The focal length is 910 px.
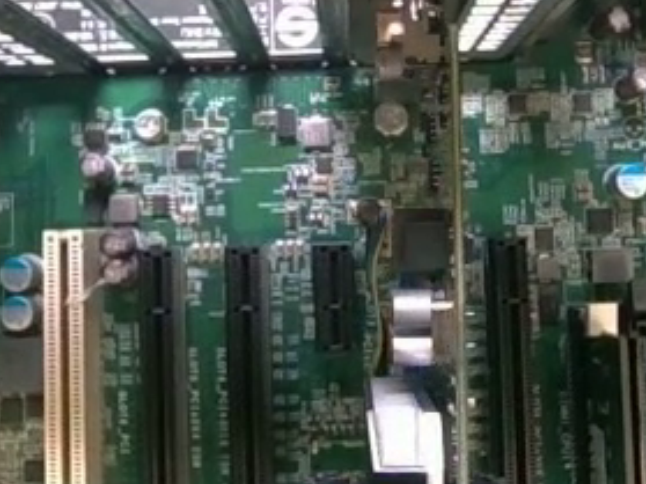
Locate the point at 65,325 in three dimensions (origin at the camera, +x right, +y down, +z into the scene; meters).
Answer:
(-0.059, 0.019, 0.212)

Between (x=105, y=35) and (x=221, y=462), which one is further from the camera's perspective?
(x=221, y=462)

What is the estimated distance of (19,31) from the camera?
0.588 ft

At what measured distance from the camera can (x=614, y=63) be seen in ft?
0.716

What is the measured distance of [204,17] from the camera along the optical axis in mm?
181

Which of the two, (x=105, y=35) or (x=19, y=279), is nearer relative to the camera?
(x=105, y=35)

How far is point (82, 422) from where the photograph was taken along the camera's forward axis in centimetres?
21.2

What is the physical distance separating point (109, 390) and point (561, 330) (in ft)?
0.357

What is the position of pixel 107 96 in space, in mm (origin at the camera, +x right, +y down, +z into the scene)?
(-53, -36, 223)

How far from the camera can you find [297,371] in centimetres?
22.2

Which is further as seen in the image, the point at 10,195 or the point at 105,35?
the point at 10,195

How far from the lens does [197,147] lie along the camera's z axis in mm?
222

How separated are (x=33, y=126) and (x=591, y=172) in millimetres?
137

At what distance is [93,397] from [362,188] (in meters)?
0.080

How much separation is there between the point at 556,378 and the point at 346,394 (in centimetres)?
5.0

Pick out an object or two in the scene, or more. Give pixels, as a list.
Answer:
- gpu (410, 362)

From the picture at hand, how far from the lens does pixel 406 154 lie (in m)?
0.221

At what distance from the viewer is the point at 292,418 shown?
0.222m
